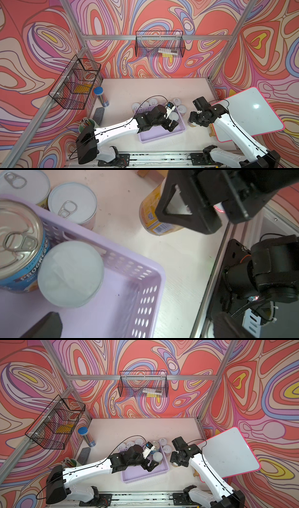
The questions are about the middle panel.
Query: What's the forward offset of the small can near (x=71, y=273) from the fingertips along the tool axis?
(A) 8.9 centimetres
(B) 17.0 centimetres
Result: A
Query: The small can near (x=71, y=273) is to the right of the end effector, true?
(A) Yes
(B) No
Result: B
